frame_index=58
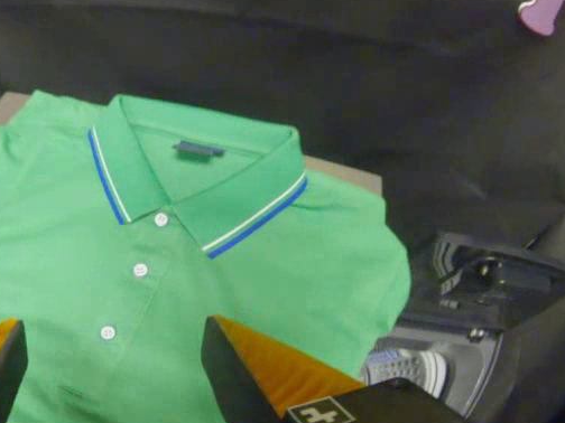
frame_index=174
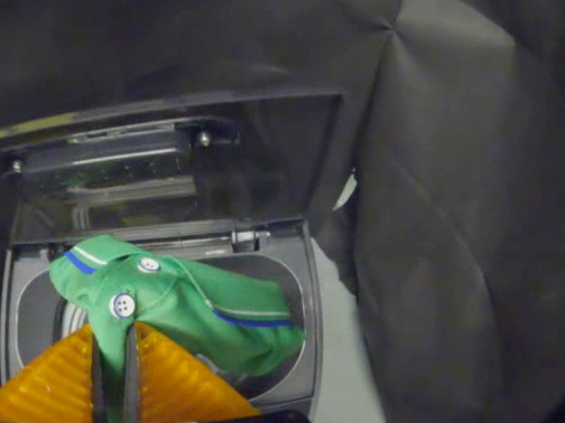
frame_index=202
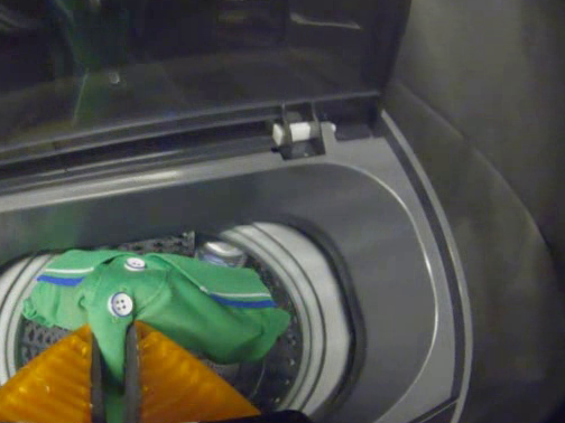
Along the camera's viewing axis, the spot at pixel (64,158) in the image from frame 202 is 18.1 cm out.
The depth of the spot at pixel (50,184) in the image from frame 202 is 18.4 cm.
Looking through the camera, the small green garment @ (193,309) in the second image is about 13.6 cm away.
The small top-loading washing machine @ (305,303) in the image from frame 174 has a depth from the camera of 37.5 cm.
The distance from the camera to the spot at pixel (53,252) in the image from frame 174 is 37.6 cm.
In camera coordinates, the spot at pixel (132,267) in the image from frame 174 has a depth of 13.2 cm.
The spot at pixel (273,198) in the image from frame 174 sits 36.2 cm from the camera.
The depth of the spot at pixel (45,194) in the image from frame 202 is 18.0 cm.
